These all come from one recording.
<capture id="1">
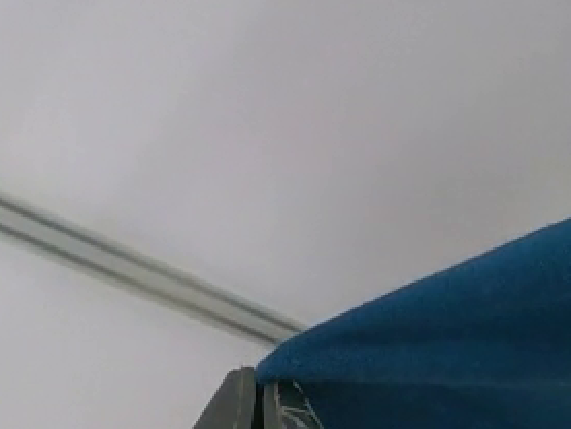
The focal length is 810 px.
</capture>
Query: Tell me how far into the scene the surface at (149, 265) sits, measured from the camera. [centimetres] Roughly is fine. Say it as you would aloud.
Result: Seventy-eight centimetres
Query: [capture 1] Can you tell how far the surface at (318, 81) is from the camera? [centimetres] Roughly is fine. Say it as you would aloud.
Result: Sixty-eight centimetres
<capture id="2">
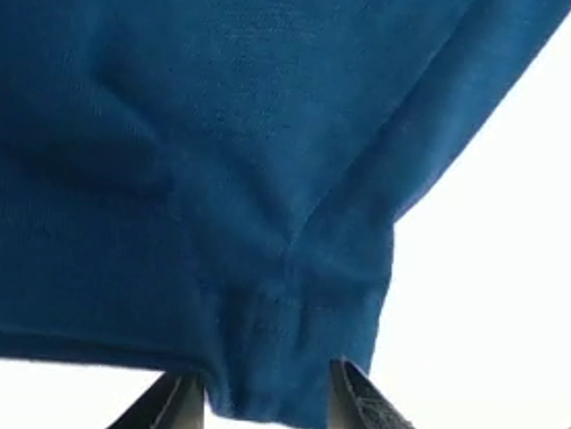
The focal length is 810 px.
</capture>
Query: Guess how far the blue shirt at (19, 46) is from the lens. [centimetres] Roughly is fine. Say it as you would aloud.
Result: Thirteen centimetres
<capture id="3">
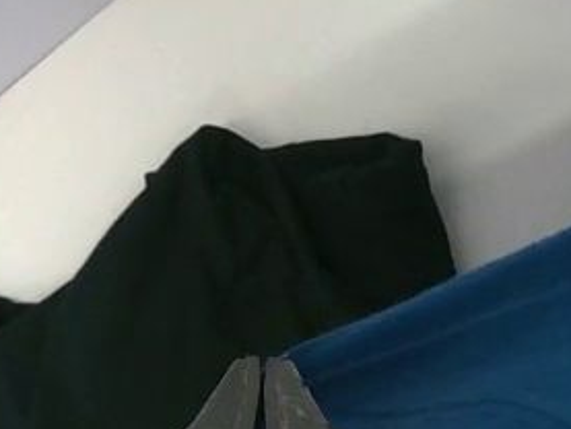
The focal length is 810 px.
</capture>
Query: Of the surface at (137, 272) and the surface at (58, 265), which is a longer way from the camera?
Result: The surface at (58, 265)
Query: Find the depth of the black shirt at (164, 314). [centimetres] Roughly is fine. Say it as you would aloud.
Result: Thirty-four centimetres
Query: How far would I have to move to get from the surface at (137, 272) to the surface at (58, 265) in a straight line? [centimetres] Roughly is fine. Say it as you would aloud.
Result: Eight centimetres
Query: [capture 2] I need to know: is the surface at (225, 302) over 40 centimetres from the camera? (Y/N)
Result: N
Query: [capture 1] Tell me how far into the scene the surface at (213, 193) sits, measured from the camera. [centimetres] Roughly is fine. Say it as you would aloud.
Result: Seventy-five centimetres
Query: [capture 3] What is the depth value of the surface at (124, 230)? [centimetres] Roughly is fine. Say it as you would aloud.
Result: Thirty-four centimetres
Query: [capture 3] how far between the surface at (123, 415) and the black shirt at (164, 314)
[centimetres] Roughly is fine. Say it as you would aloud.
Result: Five centimetres
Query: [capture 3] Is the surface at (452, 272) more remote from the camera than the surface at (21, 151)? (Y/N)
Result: N
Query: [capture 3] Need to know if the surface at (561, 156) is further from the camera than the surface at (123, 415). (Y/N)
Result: N
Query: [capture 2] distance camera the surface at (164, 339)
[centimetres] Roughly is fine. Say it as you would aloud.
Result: Sixteen centimetres
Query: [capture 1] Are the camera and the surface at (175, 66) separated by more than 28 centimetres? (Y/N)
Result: Y
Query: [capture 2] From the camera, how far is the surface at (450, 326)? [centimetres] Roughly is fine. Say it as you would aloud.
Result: Twenty-one centimetres
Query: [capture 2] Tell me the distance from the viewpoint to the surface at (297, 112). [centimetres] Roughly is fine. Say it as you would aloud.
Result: Fifteen centimetres
